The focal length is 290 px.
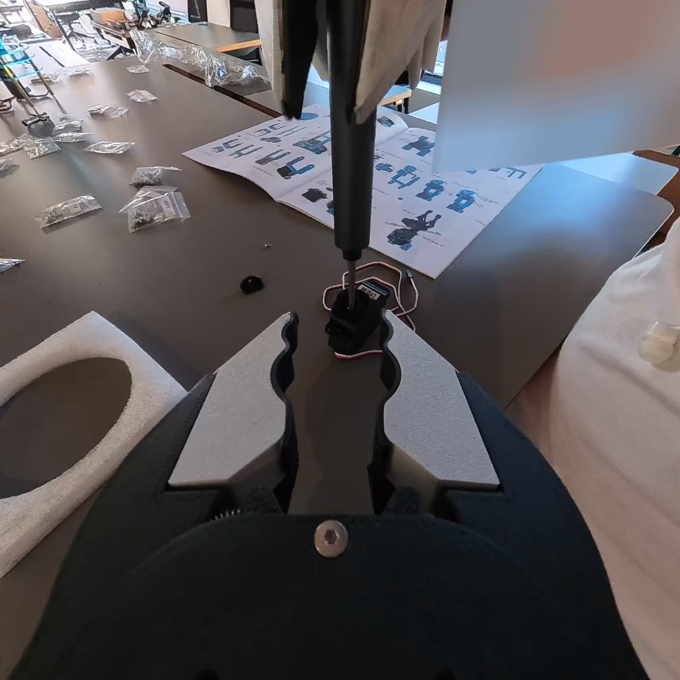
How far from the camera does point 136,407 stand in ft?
0.562

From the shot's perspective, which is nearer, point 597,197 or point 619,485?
point 619,485

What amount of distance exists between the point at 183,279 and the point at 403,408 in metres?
0.249

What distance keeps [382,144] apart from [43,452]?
488 millimetres

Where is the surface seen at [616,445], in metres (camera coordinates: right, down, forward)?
(0.145, 0.055, 0.150)

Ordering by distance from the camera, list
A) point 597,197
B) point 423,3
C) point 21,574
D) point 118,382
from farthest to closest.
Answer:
point 597,197
point 118,382
point 21,574
point 423,3

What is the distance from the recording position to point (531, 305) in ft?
0.768

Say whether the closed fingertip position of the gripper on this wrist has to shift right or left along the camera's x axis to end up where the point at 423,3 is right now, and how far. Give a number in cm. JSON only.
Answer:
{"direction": "right", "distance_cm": 2.0}

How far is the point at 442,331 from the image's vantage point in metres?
0.220

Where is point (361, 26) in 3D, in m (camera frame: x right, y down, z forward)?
(0.005, -0.073, 0.066)

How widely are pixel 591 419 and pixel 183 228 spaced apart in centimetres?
37.8

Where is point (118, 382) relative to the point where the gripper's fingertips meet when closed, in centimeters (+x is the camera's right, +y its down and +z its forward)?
(-15.2, 4.4, 4.4)

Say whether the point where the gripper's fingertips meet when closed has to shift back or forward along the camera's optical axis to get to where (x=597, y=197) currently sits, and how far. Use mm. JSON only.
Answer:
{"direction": "forward", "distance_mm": 178}

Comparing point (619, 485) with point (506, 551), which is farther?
point (619, 485)

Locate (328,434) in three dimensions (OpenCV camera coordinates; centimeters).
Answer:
(-0.7, 5.8, 17.5)

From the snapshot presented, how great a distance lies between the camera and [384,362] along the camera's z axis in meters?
0.107

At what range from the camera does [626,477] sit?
5.65 inches

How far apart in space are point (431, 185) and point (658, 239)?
1344 millimetres

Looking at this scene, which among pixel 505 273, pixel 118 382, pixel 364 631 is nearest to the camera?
pixel 364 631

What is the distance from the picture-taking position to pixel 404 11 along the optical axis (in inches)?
2.61

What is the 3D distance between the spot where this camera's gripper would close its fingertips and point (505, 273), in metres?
0.188

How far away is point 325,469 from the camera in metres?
0.163

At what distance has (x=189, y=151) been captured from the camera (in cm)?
42.0

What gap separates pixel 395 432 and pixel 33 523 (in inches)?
7.26

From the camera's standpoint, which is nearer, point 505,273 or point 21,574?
point 21,574

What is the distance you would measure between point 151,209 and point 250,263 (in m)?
0.153

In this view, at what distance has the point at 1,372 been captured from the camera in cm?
18.6
